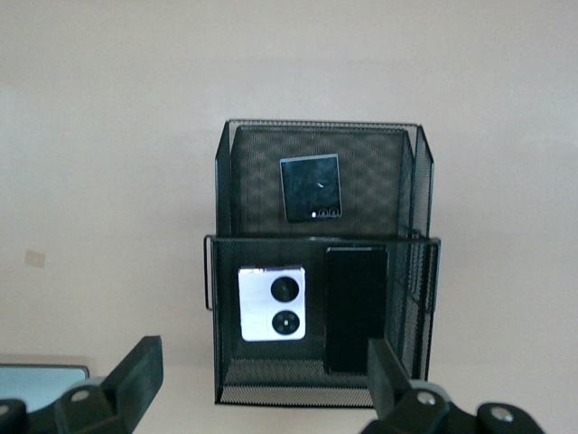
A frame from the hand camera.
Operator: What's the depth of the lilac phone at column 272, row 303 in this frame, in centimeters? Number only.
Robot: 39.5
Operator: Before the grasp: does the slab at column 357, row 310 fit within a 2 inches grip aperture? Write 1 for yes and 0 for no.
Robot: 0
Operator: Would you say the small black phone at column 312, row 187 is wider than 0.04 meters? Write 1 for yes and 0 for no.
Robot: 1
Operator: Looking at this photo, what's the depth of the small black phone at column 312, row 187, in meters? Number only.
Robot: 0.436
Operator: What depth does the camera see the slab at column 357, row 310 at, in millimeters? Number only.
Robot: 412
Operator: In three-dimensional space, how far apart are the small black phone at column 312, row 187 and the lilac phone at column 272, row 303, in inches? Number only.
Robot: 5.8
